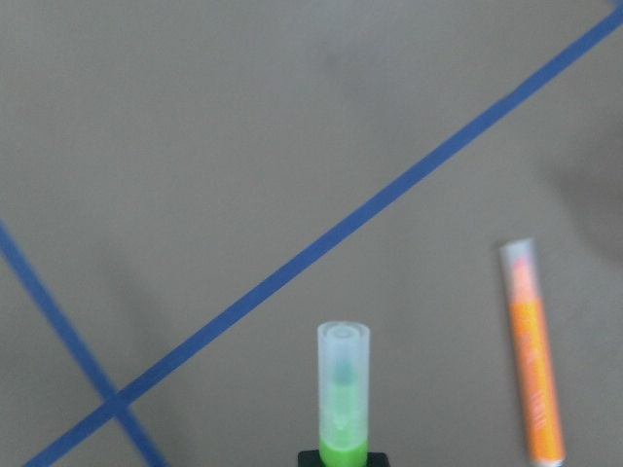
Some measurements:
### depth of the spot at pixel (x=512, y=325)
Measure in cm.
27.4 cm

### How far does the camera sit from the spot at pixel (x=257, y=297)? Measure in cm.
27.1 cm

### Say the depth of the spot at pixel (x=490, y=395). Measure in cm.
27.2 cm

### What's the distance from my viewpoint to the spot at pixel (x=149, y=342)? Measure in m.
0.268 m

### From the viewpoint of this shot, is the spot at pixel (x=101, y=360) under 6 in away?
no

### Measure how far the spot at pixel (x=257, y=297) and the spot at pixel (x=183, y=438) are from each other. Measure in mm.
93 mm

